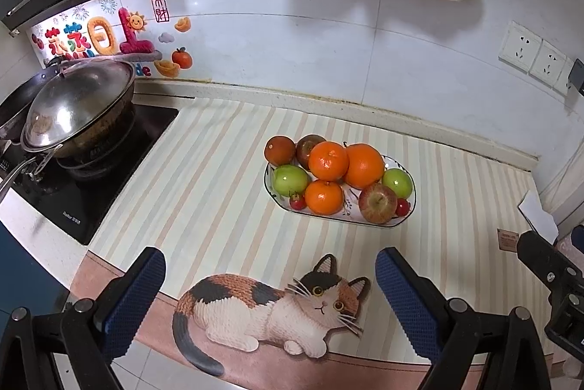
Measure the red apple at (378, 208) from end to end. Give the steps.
Real span ≈ 6.2 cm
Endpoints: (378, 183), (378, 224)
Span in pixels = 224 - 183 = 41 px
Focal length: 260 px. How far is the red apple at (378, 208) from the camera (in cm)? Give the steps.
Distance from the camera = focal length × real span / span in pixels = 260 × 6.2 / 41 = 39.3 cm
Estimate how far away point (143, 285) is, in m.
0.089
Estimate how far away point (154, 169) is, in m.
0.526
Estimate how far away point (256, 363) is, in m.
0.297
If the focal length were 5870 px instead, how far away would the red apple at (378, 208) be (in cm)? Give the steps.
Distance from the camera = focal length × real span / span in pixels = 5870 × 6.2 / 41 = 887.7 cm
